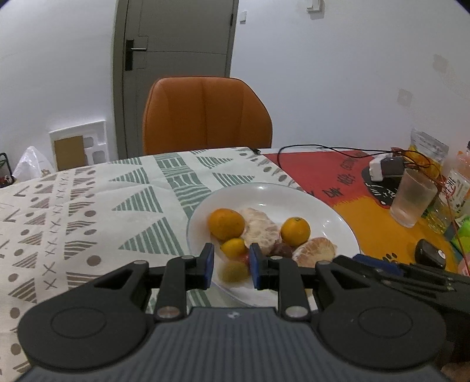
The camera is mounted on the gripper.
To grasp the orange at (x=226, y=223), what opening width is needed? Answer in inches.
=> 1.7
how far the frosted cup at (x=416, y=191) from the orange at (x=226, y=223)
Answer in inches.
=> 14.3
At what distance from the camera does the white plate at (x=281, y=202) appear? Answer in inches.
=> 12.4
Which of these is closer to the viewer: the frosted cup at (x=416, y=191) or the orange at (x=226, y=223)?
=> orange
